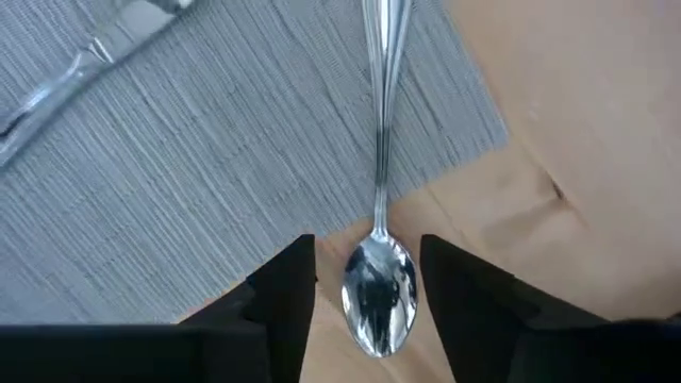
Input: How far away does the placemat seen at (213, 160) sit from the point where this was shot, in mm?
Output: 175 mm
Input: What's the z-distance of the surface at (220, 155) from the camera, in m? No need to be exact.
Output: 0.17 m
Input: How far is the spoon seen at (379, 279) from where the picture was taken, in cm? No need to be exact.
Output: 16 cm
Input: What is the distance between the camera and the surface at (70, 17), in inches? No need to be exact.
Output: 6 in
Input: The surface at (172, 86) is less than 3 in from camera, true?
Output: No
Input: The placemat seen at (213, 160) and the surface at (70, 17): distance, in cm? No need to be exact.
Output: 9 cm
